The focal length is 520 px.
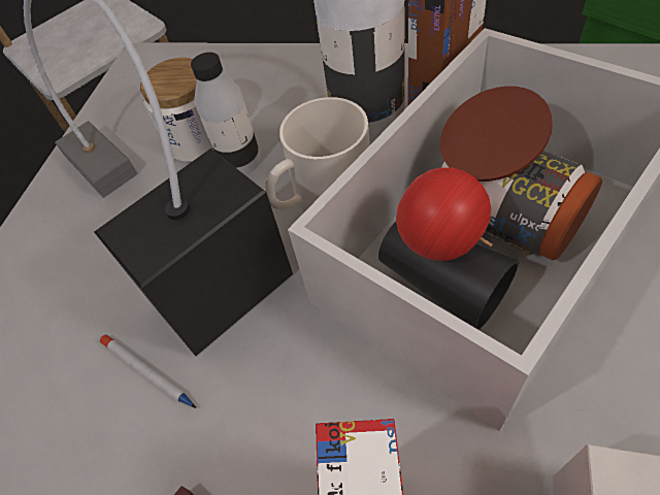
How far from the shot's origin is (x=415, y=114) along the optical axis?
478mm

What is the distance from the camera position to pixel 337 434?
279 millimetres

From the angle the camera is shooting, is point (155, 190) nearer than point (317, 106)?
Yes

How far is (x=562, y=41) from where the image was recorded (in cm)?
204.3

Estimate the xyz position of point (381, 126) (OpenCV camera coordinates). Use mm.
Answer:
(57, -138, 599)

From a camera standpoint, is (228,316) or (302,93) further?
(302,93)

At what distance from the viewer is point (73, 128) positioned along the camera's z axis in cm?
62.1

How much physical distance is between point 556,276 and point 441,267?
12.5 cm

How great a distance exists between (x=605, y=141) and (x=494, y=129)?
0.448ft

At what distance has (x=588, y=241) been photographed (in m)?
0.514

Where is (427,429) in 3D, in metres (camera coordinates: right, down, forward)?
(0.079, 0.149, 0.433)

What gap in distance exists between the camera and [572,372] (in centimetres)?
44.7

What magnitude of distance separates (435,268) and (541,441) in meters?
0.156

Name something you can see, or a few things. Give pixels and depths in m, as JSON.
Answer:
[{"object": "bottle", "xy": [224, 113], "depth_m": 0.546}, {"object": "pen", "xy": [145, 370], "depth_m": 0.479}, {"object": "coaster", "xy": [497, 133], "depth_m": 0.466}, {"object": "mug", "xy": [318, 138], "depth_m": 0.581}]

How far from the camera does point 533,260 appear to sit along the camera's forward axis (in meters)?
0.509

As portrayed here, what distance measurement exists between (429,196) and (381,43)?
0.661ft

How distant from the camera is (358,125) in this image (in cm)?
54.6

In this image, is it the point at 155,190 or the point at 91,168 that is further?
the point at 91,168
